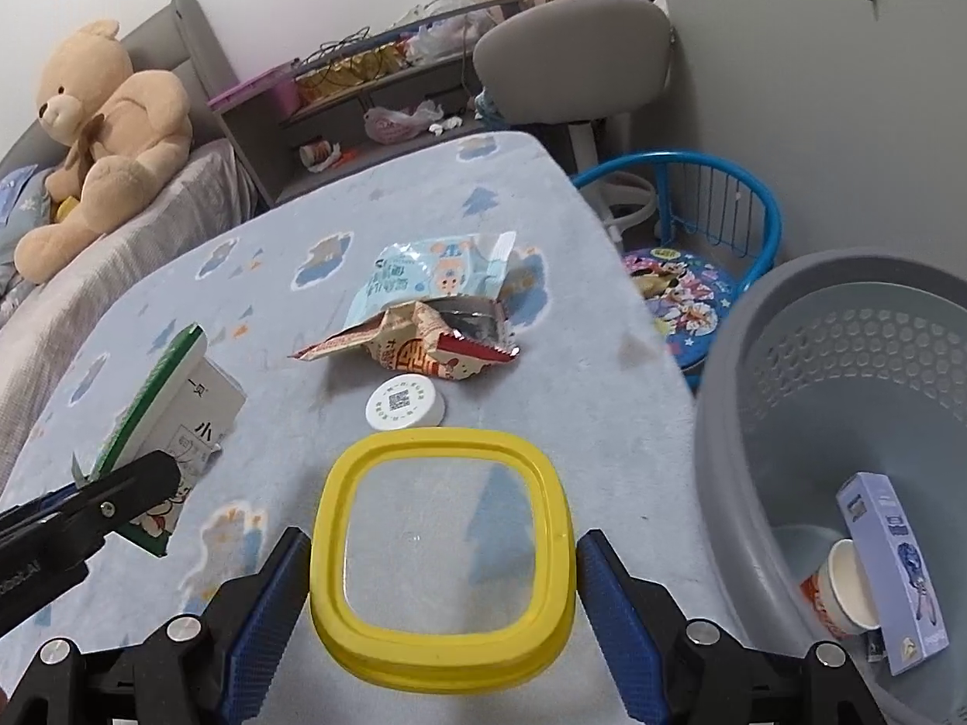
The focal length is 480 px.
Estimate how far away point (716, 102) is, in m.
0.555
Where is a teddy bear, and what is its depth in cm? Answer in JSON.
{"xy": [111, 129], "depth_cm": 102.0}
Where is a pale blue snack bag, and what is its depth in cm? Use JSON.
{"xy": [436, 276], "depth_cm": 27.0}
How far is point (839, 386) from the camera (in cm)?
22.7
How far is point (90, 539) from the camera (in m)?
0.106
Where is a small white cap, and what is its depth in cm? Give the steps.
Position in the image: (405, 404)
Edge pixels: (366, 406), (442, 397)
Size in the image = √((442 - 366)² + (406 - 397)²) = 77 px
Real size ≈ 3.9 cm
Distance from the camera = focal length × real size / size in the image = 480 × 3.9 / 77 = 24.3 cm
